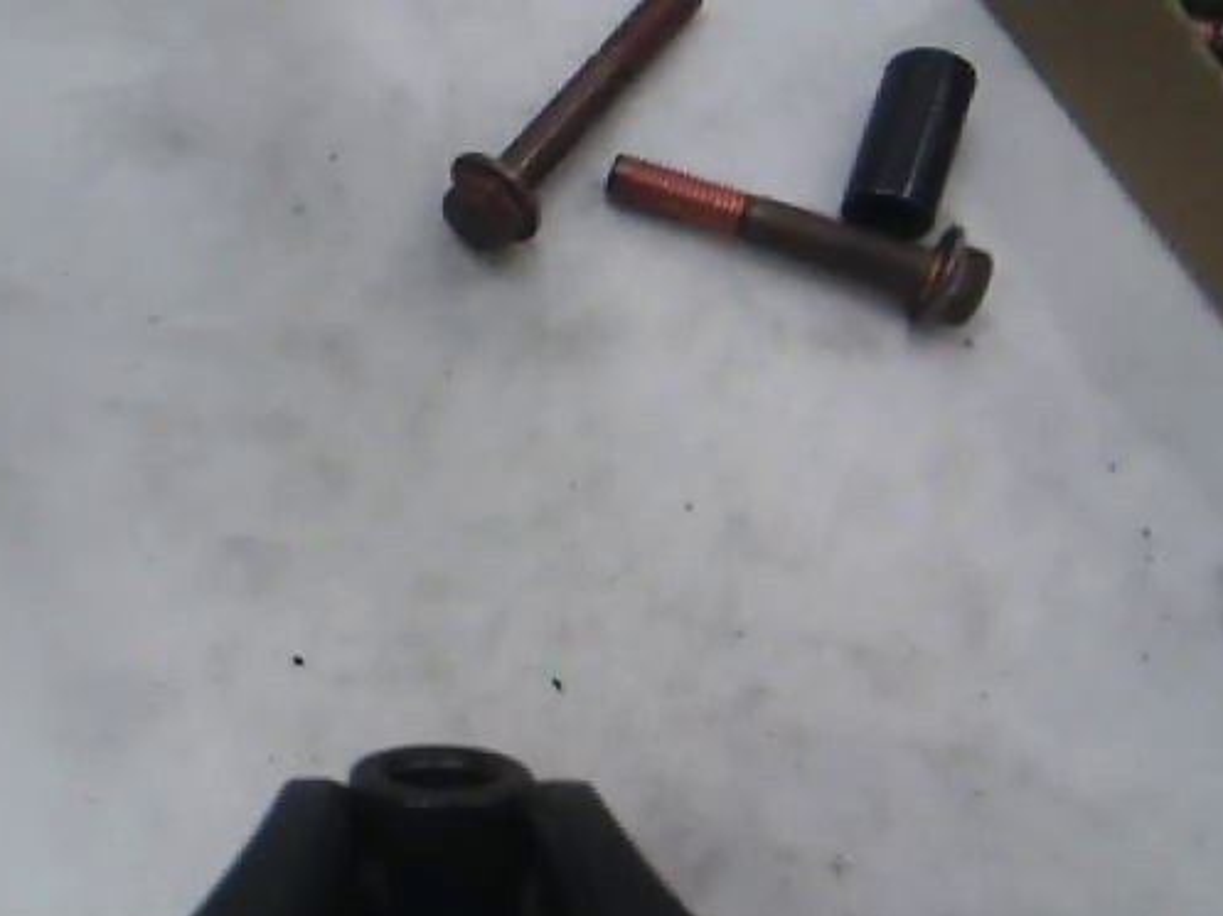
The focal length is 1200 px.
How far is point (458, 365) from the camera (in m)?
0.226
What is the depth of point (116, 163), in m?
0.228
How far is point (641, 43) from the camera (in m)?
0.228
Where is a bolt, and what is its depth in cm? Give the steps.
Position in the image: (943, 281)
Edge pixels: (620, 205), (985, 285)
Size in the image = √((985 − 620)² + (285 − 205)²) = 374 px
Actual size ≈ 6.8 cm
Depth = focal length × actual size / size in the image = 1200 × 6.8 / 374 = 21.8 cm
